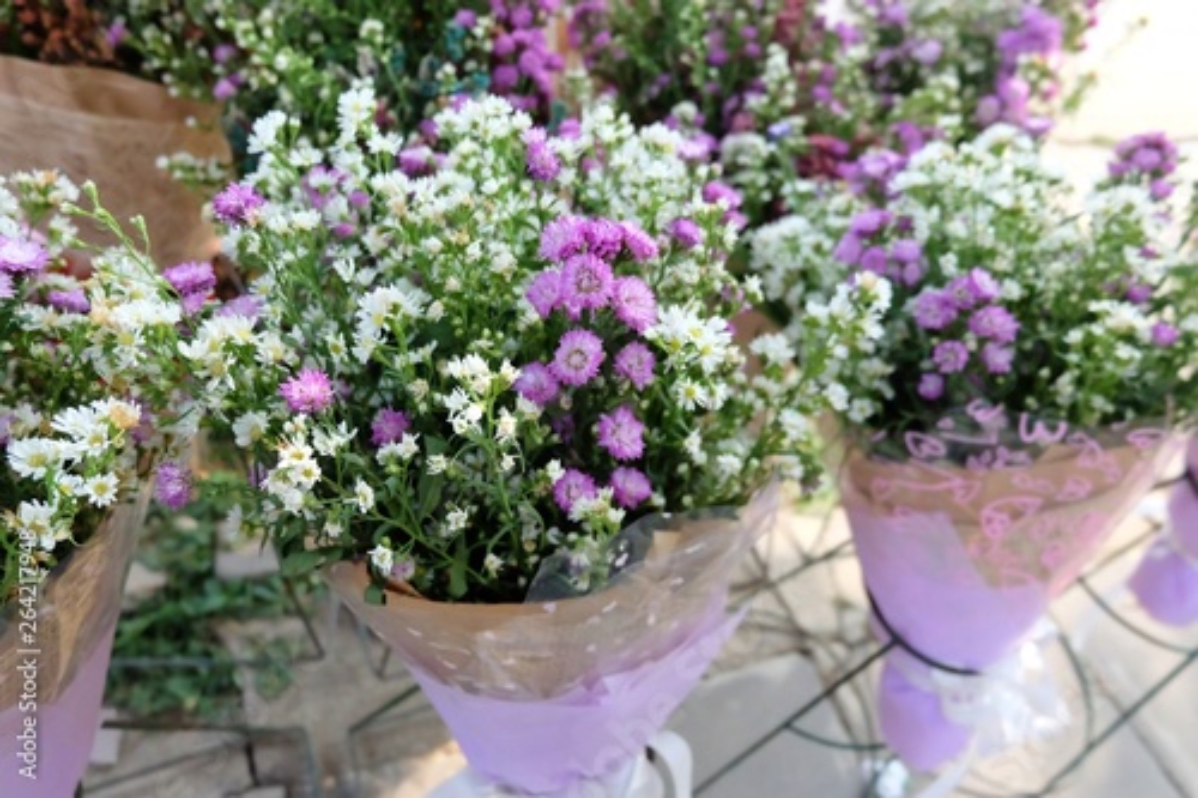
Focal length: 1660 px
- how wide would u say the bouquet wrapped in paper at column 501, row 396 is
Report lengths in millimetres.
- About 305 mm
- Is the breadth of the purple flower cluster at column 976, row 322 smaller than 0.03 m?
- No
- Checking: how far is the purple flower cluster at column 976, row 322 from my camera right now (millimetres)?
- About 1074 mm
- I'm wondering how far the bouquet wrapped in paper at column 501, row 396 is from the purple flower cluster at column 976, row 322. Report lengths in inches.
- About 13.3 in
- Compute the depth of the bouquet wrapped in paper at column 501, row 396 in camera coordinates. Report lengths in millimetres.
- About 921 mm
